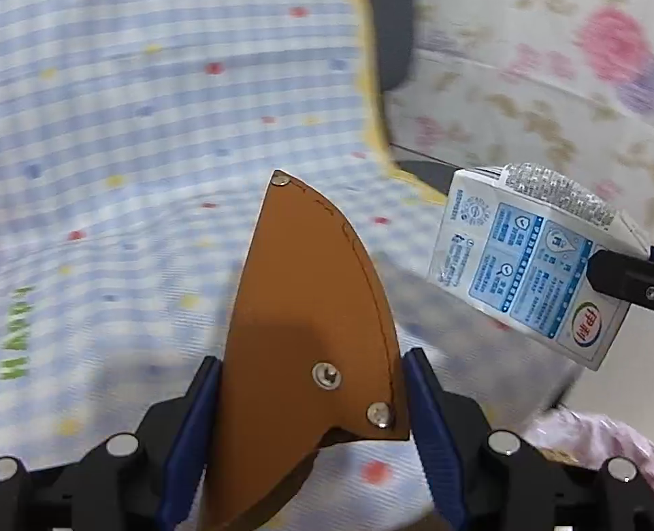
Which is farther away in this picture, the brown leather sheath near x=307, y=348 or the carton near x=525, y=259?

carton

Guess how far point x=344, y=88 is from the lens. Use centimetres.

49.6

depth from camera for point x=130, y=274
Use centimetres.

31.3

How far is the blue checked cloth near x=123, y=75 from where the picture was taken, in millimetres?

353

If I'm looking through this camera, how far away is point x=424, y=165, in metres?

0.533

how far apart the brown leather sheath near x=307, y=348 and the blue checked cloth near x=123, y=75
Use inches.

14.8

